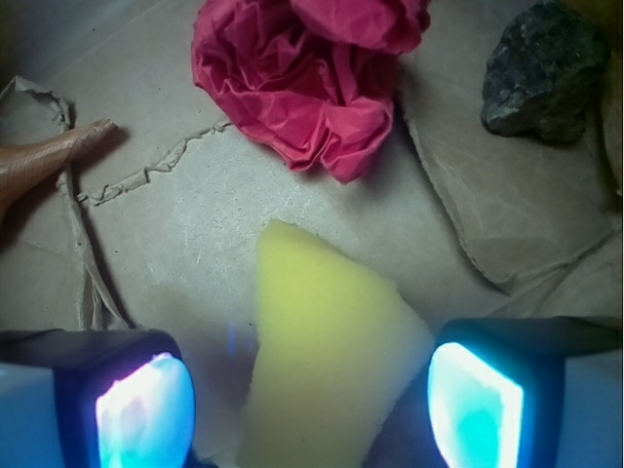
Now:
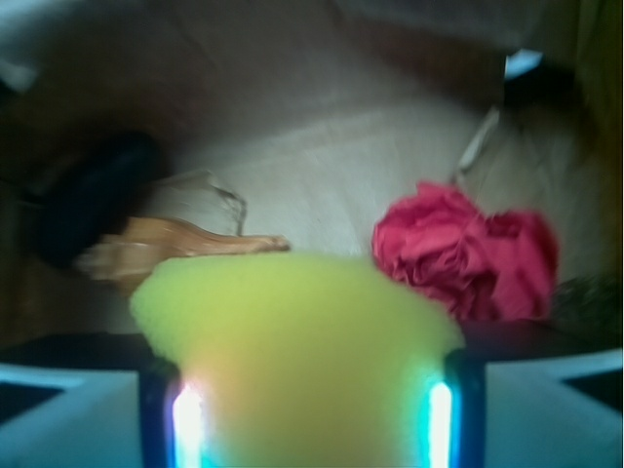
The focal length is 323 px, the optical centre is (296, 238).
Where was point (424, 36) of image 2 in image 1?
out of view
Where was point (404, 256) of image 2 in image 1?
[202, 45]
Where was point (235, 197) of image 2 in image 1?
[56, 97]
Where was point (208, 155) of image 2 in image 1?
[31, 71]
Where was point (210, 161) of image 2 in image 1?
[34, 76]
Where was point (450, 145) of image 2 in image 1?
out of view
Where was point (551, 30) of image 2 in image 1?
out of view
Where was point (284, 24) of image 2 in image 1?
out of view
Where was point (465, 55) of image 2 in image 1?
out of view
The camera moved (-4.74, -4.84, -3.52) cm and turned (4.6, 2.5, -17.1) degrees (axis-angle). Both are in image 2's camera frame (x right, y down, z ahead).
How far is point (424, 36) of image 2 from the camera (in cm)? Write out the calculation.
Same point in image 1: out of view, so can't triangulate
Depth by eye ~ 13.1 cm
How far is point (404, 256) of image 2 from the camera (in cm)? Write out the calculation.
Same point in image 1: (202, 45)
Lens distortion: too large to triangulate
Depth by eye ~ 10.8 cm
